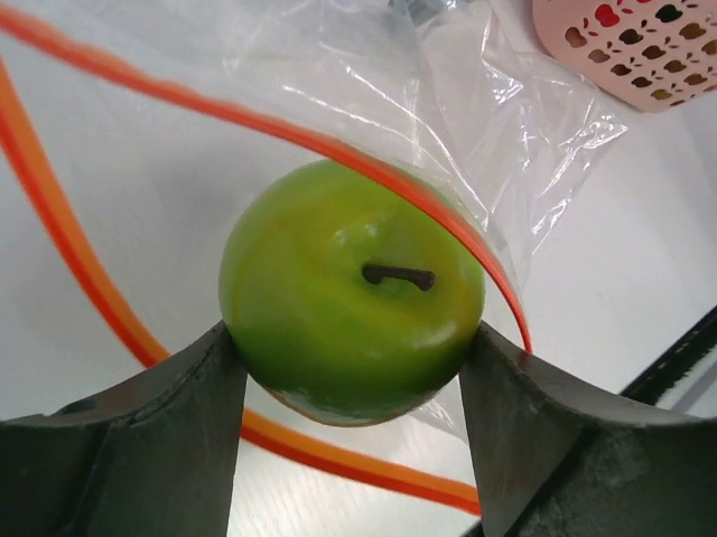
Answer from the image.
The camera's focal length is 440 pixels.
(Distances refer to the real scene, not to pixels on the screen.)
<question>Can you estimate how far the spot at pixel (148, 405) is from the spot at pixel (71, 118)? Tell me briefly.</question>
<answer>About 154 mm.</answer>
<question>Can you estimate how far the spot at pixel (47, 150) is from the spot at pixel (487, 215)? Tell me briefly.</question>
<answer>About 211 mm.</answer>
<question>Can you estimate how far the spot at pixel (549, 299) is from the spot at pixel (446, 263)? Tell me briefly.</question>
<answer>About 183 mm.</answer>
<question>For this image, determine the depth of the spot at pixel (148, 405). Tell me briefly.</question>
<answer>The spot at pixel (148, 405) sits about 74 mm away.</answer>
<question>I want to know how far the spot at pixel (679, 366) is from the camera. Tell me briefly.</question>
<answer>It's 313 mm away.</answer>
